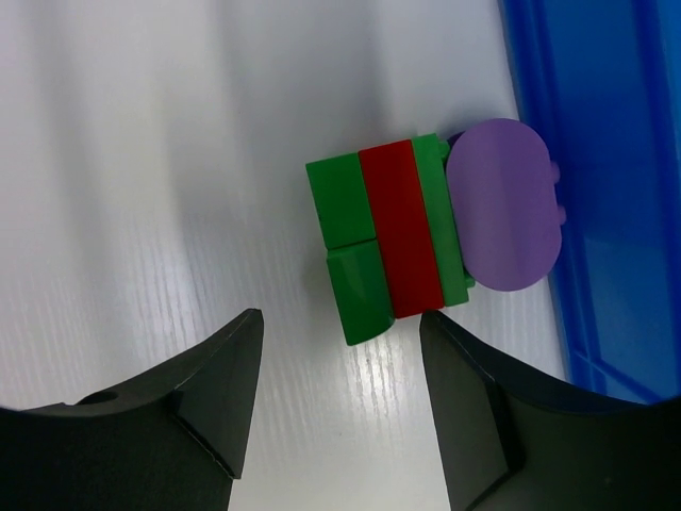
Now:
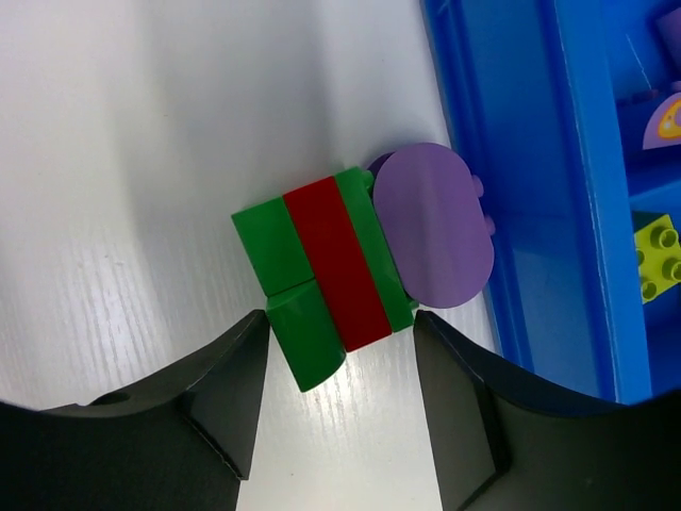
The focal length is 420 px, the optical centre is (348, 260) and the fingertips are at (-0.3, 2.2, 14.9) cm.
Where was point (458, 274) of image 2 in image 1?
[520, 256]
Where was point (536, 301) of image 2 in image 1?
[609, 294]
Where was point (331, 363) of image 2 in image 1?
[379, 324]
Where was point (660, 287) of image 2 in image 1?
out of view
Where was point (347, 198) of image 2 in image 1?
[420, 162]
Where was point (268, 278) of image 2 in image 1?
[332, 231]
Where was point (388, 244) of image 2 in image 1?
[454, 217]
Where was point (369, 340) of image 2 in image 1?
[421, 308]
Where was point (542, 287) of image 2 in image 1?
[616, 281]
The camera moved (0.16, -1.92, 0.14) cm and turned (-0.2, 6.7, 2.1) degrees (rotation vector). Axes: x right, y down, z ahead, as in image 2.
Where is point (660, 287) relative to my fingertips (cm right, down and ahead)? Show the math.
Match in image 1: out of view, so can't triangulate
Depth by eye ~ 18.0 cm
Right of the camera ~ 13.6 cm
Down from the camera ~ 1.2 cm
From the fingertips = (right, down, depth) - fingertips = (13.6, 1.2, 18.0) - (-0.3, 2.2, 14.9) = (13.9, -1.0, 3.1) cm
Between the fingers? no
